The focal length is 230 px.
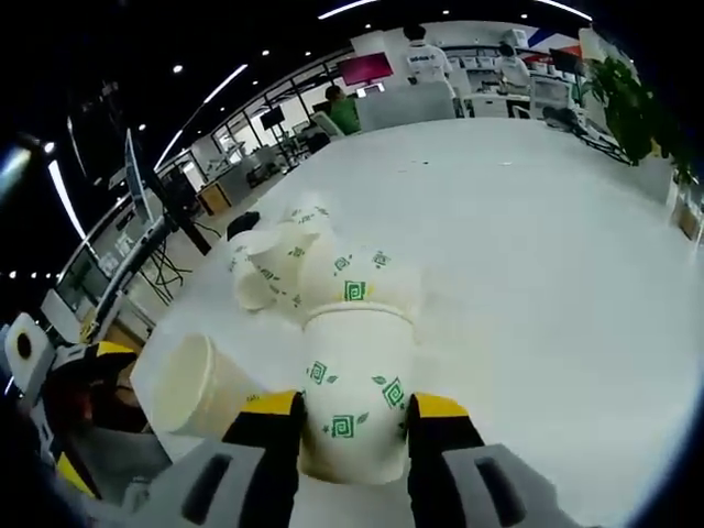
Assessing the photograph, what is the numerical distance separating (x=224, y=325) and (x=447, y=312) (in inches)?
10.69

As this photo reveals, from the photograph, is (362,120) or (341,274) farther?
(362,120)

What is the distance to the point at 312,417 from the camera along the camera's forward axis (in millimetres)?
90

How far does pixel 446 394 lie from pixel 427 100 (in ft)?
3.429

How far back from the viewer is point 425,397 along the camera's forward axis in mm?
98

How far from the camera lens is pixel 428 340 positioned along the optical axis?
0.171 meters

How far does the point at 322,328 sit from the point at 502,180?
0.367m

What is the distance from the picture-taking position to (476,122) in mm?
614

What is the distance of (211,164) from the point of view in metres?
3.740

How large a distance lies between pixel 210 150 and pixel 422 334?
6.160 m

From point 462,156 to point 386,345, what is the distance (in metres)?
0.475

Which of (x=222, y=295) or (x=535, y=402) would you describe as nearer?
(x=535, y=402)

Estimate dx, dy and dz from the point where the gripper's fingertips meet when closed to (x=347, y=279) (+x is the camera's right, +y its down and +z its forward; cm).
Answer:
(-1.6, -5.8, 4.2)

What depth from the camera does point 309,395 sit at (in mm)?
95

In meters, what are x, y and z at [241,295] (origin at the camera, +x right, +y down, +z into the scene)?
(-0.131, 0.014, 0.250)

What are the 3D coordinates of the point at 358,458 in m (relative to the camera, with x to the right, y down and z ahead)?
(0.002, 0.075, 0.078)

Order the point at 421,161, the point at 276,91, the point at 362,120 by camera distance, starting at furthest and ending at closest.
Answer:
1. the point at 276,91
2. the point at 362,120
3. the point at 421,161

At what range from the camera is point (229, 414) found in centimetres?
10.6

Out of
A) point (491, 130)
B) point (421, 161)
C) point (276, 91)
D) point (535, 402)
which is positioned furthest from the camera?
point (276, 91)

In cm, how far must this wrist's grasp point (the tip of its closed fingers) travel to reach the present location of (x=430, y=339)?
6.7

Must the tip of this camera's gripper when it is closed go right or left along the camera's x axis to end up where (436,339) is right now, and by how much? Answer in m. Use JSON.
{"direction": "right", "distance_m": 0.053}

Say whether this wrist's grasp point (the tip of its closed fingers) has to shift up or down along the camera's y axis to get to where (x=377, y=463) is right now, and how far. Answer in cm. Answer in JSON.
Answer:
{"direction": "down", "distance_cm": 2.4}

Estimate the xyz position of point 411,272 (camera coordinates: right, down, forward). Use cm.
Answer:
(4.2, -0.8, 16.3)

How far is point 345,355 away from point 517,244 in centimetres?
21.8

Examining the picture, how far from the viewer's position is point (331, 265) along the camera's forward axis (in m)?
0.176

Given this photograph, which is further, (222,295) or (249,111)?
(249,111)

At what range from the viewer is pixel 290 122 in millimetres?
3989
